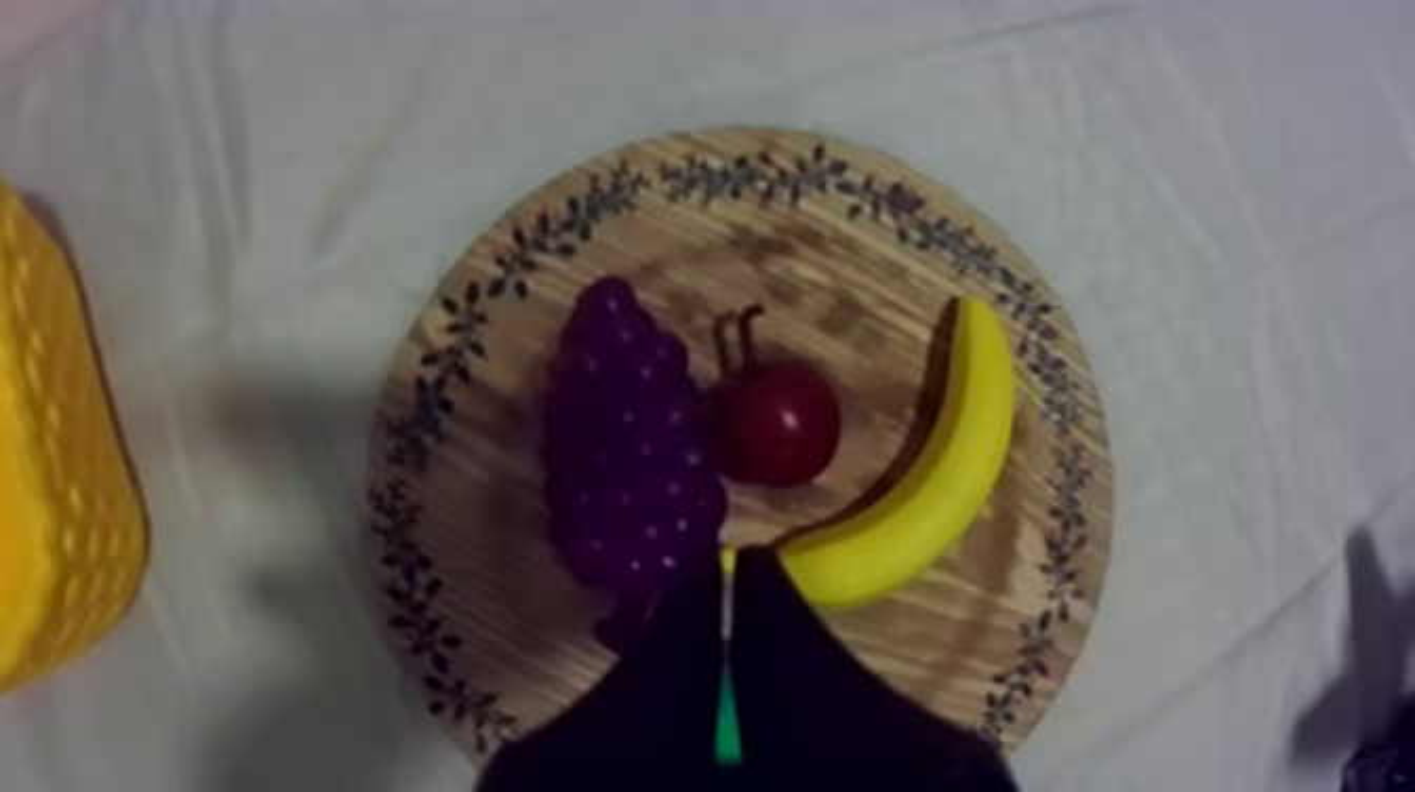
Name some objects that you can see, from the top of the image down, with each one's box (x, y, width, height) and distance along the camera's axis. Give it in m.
round wooden plate: [368, 131, 744, 627], 0.348 m
yellow plastic basket: [0, 181, 147, 510], 0.218 m
purple toy grapes: [543, 278, 183, 373], 0.283 m
yellow toy banana: [781, 297, 234, 310], 0.308 m
red toy cherry: [712, 305, 130, 182], 0.297 m

